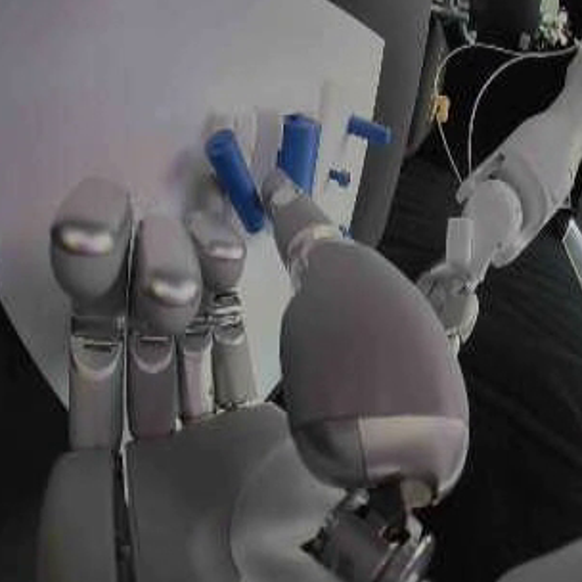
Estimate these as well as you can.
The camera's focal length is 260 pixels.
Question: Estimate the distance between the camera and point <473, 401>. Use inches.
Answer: 35.7

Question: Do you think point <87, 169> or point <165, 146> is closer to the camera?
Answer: point <87, 169>

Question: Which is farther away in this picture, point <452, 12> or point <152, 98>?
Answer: point <452, 12>

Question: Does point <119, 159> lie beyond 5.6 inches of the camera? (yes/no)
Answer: no

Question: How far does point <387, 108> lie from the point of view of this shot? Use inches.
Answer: 14.3

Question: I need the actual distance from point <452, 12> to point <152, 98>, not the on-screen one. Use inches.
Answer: 49.3

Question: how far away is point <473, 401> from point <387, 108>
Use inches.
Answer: 39.8

